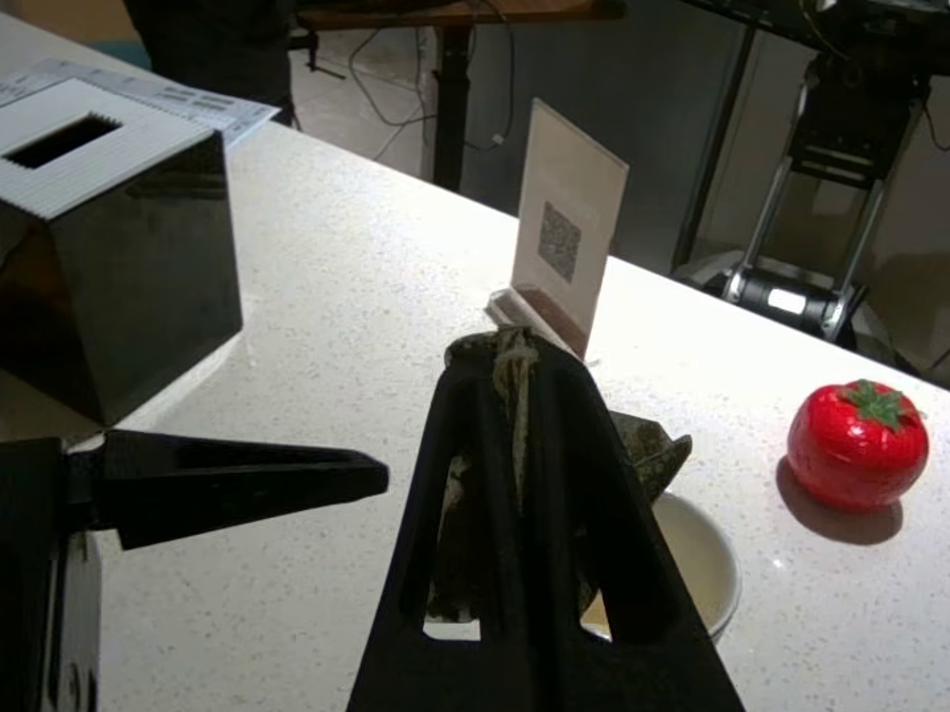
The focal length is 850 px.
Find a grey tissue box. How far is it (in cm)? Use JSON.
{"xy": [73, 185], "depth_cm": 47.4}
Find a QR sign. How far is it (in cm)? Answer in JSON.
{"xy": [560, 234], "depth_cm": 59.2}
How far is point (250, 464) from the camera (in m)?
0.223
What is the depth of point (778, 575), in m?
0.489
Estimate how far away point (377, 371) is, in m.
0.602
